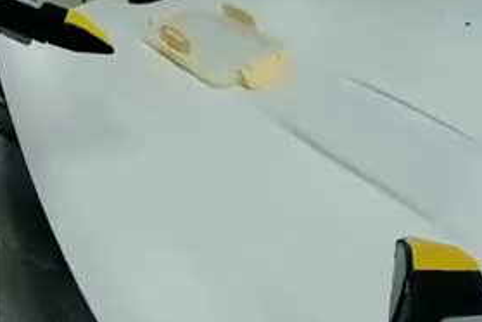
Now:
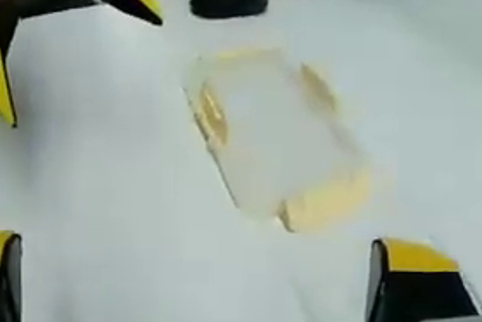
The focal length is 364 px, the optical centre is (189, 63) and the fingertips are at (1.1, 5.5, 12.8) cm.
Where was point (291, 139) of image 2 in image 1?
[230, 47]
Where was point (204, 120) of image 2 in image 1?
[168, 48]
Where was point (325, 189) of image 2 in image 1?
[264, 61]
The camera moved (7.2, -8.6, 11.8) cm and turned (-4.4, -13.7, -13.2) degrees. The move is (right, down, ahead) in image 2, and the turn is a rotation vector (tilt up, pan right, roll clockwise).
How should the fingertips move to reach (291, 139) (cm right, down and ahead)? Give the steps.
Same point in image 1: (230, 47)
Lens distortion: small
Corrected for the turn = (230, 47) rotated by (4.4, 13.7, 13.2) degrees = (328, 38)
Disparity in y = 38 - 139 = -101 px
Pixels from centre = 38 - 63 = -25 px
Depth = (focal length × move down - pixels from centre × move ahead) / disparity = (364 × (-8.6) - (-25) × 11.8) / (-101) = (-3130.4 - (-295)) / (-101) = -2835.4 / (-101) = 28.1 cm
Right of the camera ≈ 8.2 cm
Down from the camera ≈ 6.1 cm
Offset = (right, down, depth) - fingertips = (8.2, 6.1, 28.1) - (1.1, 5.5, 12.8) = (7.1, 0.6, 15.3) cm
Would the fingertips close on that exact spot? no
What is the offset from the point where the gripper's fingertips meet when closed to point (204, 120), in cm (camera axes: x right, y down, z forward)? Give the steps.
Same point in image 1: (168, 48)
Lens distortion: small
Corrected for the turn = (168, 48) rotated by (4.4, 13.7, 13.2) degrees = (263, 25)
Disparity in y = 25 - 120 = -95 px
Pixels from centre = 25 - 63 = -38 px
Depth = (focal length × move down - pixels from centre × move ahead) / disparity = (364 × (-8.6) - (-38) × 11.8) / (-95) = (-3130.4 - (-448.4)) / (-95) = -2682 / (-95) = 28.2 cm
Right of the camera = (x - centre x) × depth / focal length = (204 - 189) × 28.2 / 364 = 1.2 cm
Down from the camera = (y - centre y) × depth / focal length = (120 - 63) × 28.2 / 364 = 4.4 cm
Offset = (right, down, depth) - fingertips = (1.2, 4.4, 28.2) - (1.1, 5.5, 12.8) = (0.1, -1.1, 15.4) cm
Would the fingertips close on that exact spot? no
